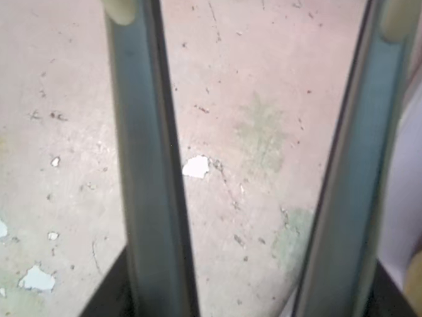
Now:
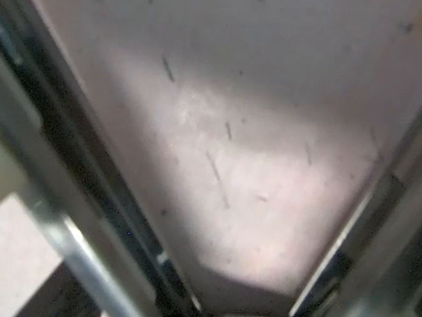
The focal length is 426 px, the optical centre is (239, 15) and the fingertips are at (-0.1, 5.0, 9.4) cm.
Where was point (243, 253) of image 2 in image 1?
[227, 74]
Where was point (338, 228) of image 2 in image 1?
[281, 53]
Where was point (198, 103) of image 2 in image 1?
out of view
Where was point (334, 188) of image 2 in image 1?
[277, 25]
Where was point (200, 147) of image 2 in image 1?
out of view
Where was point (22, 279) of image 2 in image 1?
[94, 101]
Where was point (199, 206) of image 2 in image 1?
[204, 40]
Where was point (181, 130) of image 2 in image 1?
out of view
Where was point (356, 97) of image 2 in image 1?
out of view
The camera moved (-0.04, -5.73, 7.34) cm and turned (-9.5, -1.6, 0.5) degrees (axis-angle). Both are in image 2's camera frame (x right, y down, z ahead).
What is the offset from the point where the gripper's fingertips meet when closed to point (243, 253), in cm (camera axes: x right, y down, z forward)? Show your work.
Same point in image 1: (227, 74)
Lens distortion: small
Corrected for the turn = (227, 74) rotated by (9.5, 1.6, -0.5) degrees = (239, 3)
Shift in y = 3 - 253 = -250 px
Pixels from centre = 3 - 15 = -12 px
Depth = (focal length * move down - pixels from centre * move ahead) / shift = (426 * (-5.73) - (-12) * 7.34) / (-250) = (-2440.98 - (-88.08)) / (-250) = -2352.9 / (-250) = 9.4 cm
Right of the camera ~ 0.1 cm
Down from the camera ~ 4.9 cm
From the fingertips = (right, down, depth) - fingertips = (0.1, 4.9, 9.4) - (-0.1, 5.0, 9.4) = (0.2, -0.1, 0.0) cm
Between the fingers? yes
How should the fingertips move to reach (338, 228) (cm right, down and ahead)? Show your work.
Same point in image 1: (281, 53)
Lens distortion: small
Corrected for the turn = (281, 53) rotated by (9.5, 1.6, -0.5) degrees = (293, -18)
Shift in y = -18 - 228 = -246 px
Pixels from centre = -18 - 15 = -33 px
Depth = (focal length * move down - pixels from centre * move ahead) / shift = (426 * (-5.73) - (-33) * 7.34) / (-246) = (-2440.98 - (-242.22)) / (-246) = -2198.76 / (-246) = 8.9 cm
Right of the camera ~ 2.0 cm
Down from the camera ~ 4.2 cm
From the fingertips = (right, down, depth) - fingertips = (2.0, 4.2, 8.9) - (-0.1, 5.0, 9.4) = (2.1, -0.8, -0.5) cm
Between the fingers? maybe
